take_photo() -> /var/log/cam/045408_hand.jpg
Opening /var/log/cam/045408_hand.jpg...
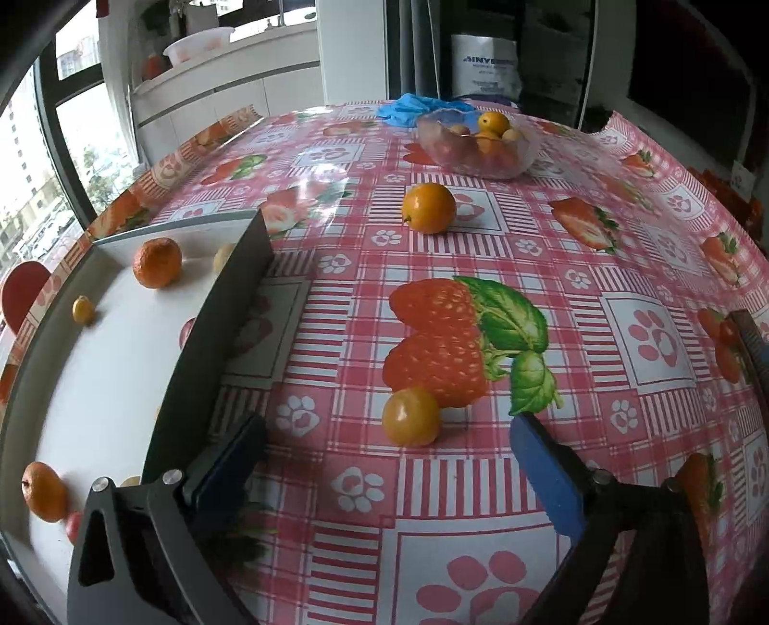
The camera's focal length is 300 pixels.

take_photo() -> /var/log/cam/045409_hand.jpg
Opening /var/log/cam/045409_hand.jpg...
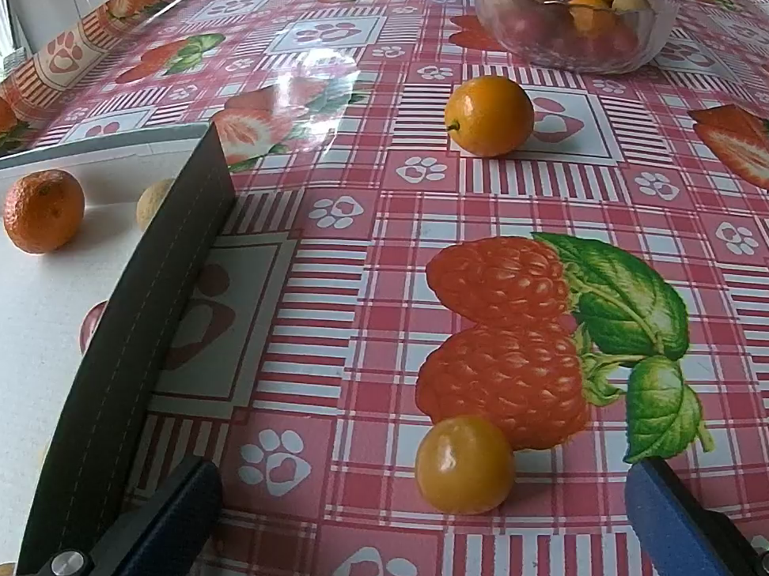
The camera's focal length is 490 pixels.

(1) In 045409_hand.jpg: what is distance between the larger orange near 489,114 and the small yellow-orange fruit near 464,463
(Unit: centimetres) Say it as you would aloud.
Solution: Thirteen centimetres
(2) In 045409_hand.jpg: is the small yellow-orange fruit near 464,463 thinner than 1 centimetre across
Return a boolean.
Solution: False
